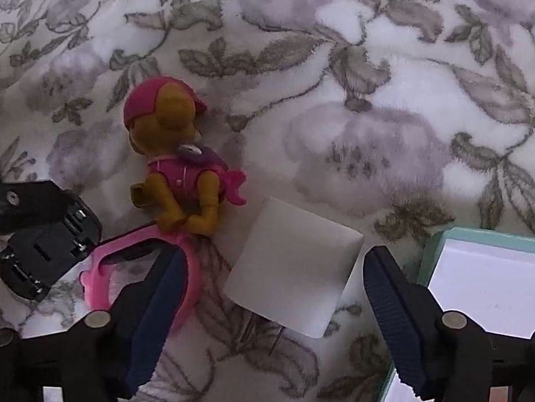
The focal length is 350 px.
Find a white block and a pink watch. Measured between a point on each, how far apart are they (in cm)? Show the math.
White block: pixel (289, 274), depth ≈ 12.1 cm
Pink watch: pixel (147, 239), depth ≈ 14.4 cm
Offset across the image ≈ 6.1 cm
Depth offset = 14.4 - 12.1 = 2.3 cm
Straight-line distance = √(offset across the image² + depth offset²) = √(6.1² + 2.3²) = 6.5 cm
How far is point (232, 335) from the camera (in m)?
0.14
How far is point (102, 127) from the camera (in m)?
0.20
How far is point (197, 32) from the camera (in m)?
0.20
